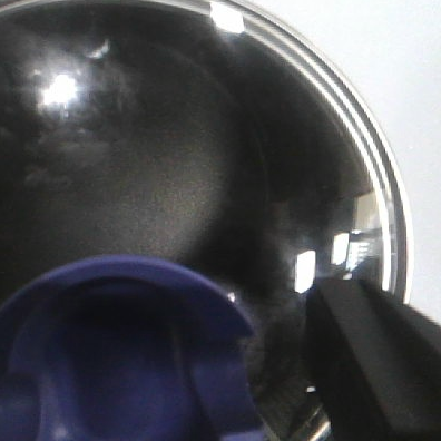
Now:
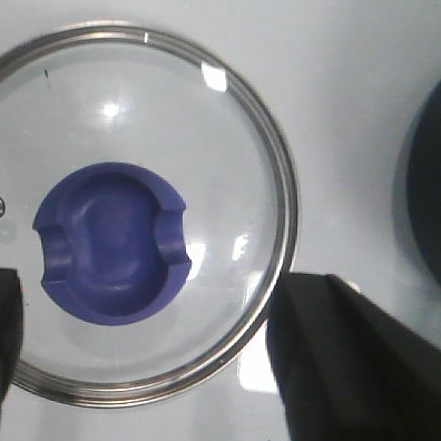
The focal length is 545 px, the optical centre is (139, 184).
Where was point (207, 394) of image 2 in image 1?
out of view
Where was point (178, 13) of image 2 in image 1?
out of view
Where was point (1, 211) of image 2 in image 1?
out of view
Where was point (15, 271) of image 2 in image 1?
on the gripper
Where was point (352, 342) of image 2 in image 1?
on the gripper
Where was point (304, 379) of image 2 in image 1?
on the gripper
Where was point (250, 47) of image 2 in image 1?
out of view
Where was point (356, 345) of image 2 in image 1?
on the gripper
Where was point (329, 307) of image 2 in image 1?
on the gripper
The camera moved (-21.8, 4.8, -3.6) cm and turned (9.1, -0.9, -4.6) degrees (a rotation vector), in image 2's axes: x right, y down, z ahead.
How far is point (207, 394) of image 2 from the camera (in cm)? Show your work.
In image 1: out of view, so can't triangulate
Depth: about 26.7 cm
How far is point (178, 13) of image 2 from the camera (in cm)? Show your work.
In image 1: out of view, so can't triangulate
Depth: about 24.9 cm
